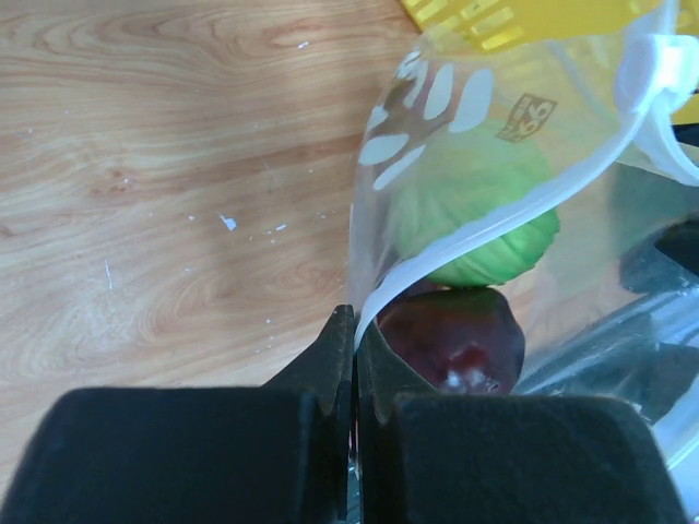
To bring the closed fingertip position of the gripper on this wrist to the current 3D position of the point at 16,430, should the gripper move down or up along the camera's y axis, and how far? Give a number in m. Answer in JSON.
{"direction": "down", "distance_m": 0.095}

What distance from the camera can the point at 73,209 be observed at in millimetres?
294

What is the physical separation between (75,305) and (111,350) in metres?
0.041

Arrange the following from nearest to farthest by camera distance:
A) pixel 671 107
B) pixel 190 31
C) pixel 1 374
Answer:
pixel 671 107 < pixel 1 374 < pixel 190 31

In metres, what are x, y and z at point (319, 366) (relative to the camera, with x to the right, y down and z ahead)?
(-0.008, 0.022, 0.092)

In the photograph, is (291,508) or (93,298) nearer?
(291,508)

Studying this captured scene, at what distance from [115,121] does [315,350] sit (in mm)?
284

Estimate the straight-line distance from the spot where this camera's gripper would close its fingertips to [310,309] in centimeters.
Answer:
22.4

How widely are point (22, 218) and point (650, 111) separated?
13.60 inches

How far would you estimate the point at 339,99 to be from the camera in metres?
0.366

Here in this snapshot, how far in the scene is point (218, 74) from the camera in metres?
0.326

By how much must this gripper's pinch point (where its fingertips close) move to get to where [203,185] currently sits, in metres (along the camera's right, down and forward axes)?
(-0.117, -0.081, 0.178)

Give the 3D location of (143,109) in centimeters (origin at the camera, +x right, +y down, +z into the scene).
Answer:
(-15.4, -11.3, 30.7)

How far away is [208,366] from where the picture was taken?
0.338 m

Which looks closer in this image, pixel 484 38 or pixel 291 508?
pixel 291 508

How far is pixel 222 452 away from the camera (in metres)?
0.031

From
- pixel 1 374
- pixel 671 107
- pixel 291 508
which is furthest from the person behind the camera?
pixel 1 374

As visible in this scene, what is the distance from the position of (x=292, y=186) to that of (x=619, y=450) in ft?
1.120

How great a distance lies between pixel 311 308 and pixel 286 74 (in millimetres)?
195

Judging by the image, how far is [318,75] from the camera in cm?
35.7

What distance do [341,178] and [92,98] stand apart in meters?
0.193

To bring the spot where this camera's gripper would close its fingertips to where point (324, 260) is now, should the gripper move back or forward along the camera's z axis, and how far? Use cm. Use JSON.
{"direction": "forward", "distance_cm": 22.2}

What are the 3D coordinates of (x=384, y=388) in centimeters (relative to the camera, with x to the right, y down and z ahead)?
(0.5, 2.3, 8.0)

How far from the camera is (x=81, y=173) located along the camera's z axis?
29.4cm

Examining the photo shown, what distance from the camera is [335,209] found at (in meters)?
0.373

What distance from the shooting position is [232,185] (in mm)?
336
